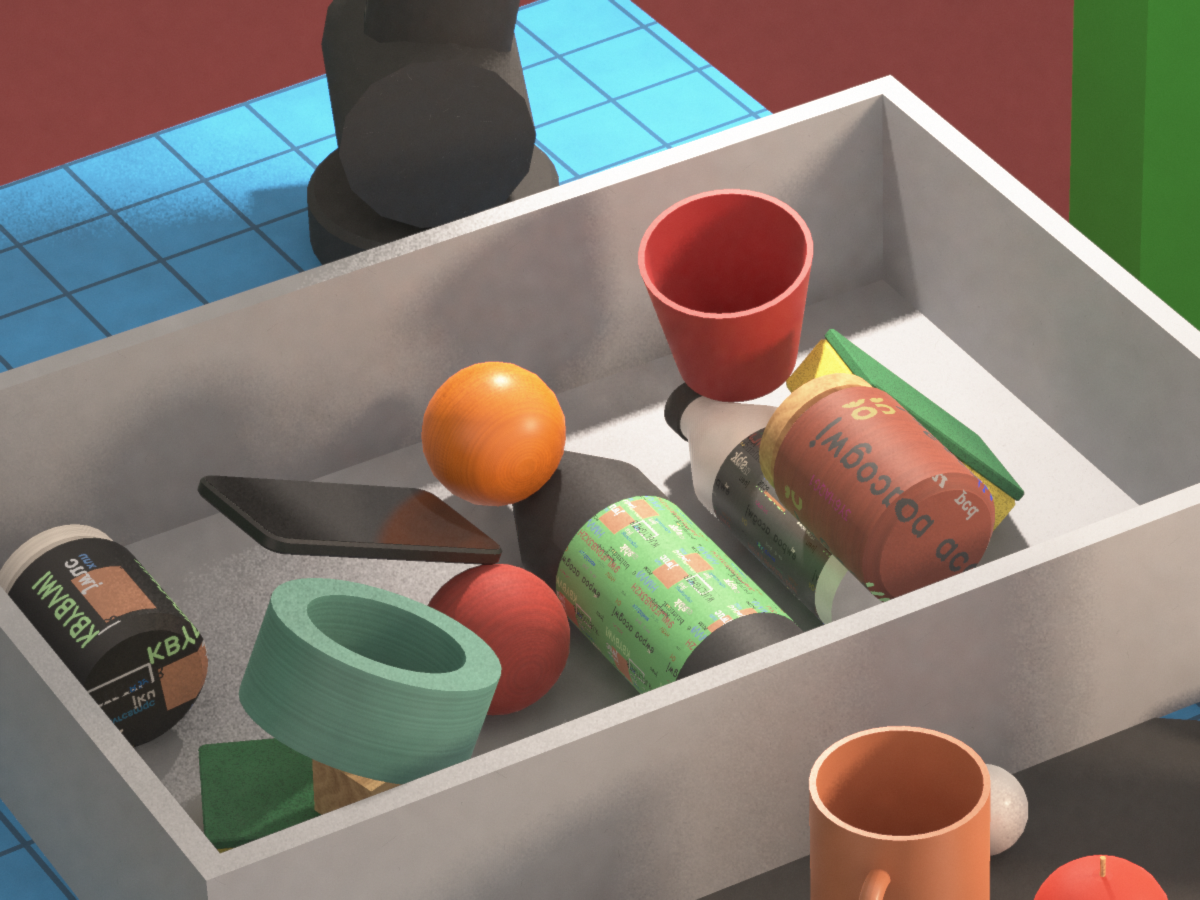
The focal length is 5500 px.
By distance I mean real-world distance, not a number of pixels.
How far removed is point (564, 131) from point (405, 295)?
32.6 centimetres

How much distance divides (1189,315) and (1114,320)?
46.67 inches

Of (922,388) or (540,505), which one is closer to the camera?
(540,505)

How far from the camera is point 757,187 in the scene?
112.74 inches

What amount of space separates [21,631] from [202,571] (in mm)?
240

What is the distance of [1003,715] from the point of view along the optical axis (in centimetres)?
257.7

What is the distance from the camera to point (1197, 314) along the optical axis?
3909mm

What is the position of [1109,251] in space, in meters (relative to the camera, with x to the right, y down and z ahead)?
(0.360, -0.140, 3.881)

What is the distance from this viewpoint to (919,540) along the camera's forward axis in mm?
2573

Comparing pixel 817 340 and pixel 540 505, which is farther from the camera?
pixel 817 340

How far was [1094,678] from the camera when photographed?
259.6cm

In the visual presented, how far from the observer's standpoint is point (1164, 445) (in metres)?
2.726

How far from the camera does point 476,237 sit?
2.783 meters

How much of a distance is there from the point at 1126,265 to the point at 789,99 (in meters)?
0.541

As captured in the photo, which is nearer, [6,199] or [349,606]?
[349,606]

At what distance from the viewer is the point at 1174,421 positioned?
2.710 metres

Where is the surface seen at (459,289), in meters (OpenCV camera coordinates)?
(-0.071, -0.082, 2.795)
